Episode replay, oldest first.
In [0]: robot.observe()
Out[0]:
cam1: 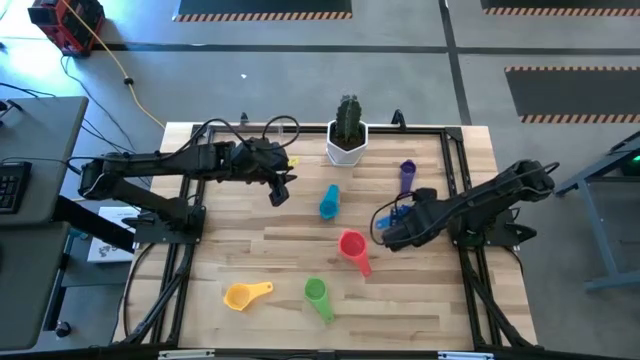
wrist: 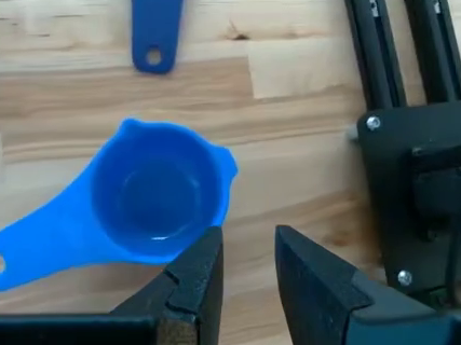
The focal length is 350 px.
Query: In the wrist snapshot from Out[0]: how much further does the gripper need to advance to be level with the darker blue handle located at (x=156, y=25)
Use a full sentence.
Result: The fingertips would come level with the darker blue handle located at (x=156, y=25) after a forward move of 6.3 inches.
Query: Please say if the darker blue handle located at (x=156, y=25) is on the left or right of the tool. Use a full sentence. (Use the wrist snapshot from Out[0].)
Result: With the gripper as reference, the darker blue handle located at (x=156, y=25) sits to the left.
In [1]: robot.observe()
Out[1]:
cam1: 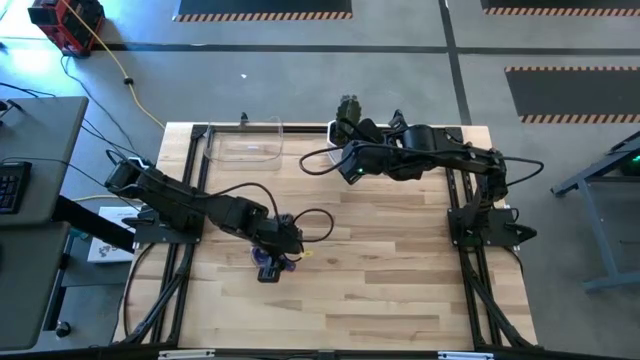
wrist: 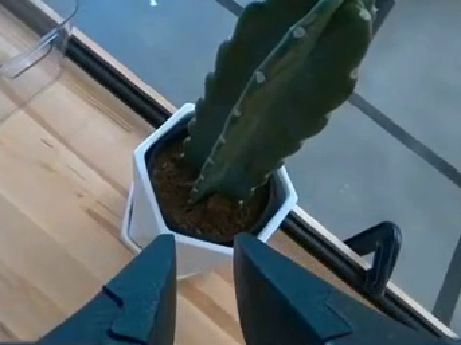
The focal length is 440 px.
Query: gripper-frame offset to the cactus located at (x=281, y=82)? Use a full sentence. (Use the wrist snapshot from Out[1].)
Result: The hand-frame displacement from the fingertips to the cactus located at (x=281, y=82) is 1.8 inches to the right, 0.9 inches up and 4.9 inches forward.
